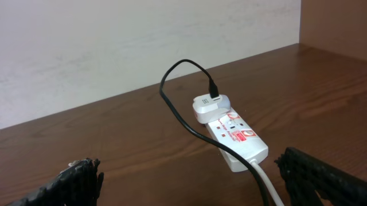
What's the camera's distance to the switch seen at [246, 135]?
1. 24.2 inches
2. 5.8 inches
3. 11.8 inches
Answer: 3
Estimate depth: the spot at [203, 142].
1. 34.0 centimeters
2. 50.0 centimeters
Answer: 1
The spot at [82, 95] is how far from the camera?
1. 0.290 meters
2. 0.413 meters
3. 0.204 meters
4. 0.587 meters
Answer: 4
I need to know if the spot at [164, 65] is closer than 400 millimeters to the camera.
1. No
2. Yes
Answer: 1
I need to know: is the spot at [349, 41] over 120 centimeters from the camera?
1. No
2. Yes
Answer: 1
